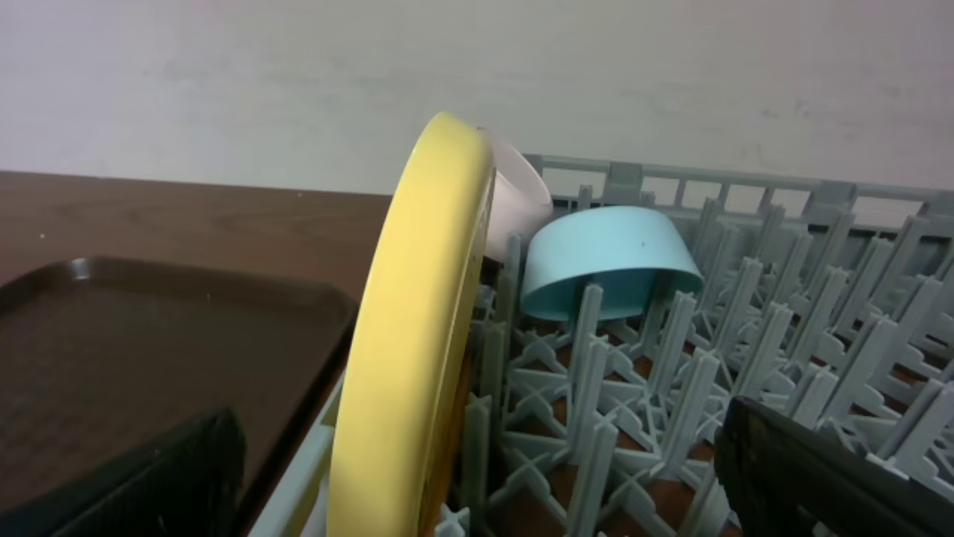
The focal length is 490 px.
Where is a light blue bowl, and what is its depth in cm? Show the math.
Pixel: (614, 246)
Edges: (527, 265), (692, 260)
Span in the image = √((692 − 527)² + (265 − 260)²) = 165 px
Real span ≈ 9.9 cm
Distance from the camera = focal length × real span / span in the image = 490 × 9.9 / 165 = 29.4 cm
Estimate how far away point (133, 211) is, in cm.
56.6
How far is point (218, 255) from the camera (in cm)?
48.3
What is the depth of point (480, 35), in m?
0.51
